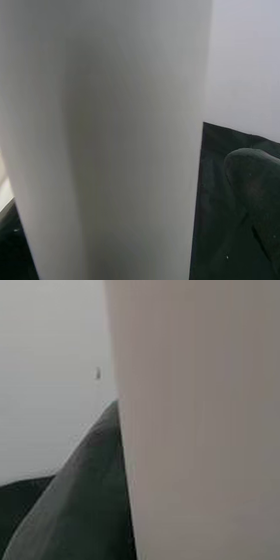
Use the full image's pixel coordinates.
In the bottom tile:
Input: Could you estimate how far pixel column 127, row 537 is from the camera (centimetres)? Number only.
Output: 6.2
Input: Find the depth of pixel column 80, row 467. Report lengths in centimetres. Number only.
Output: 6.9
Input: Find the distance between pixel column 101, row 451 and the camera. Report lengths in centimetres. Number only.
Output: 7.0
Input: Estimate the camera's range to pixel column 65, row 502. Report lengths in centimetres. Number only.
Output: 6.5
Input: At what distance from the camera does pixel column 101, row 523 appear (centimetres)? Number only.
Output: 6.2
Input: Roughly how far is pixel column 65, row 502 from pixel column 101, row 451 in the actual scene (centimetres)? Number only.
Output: 0.8
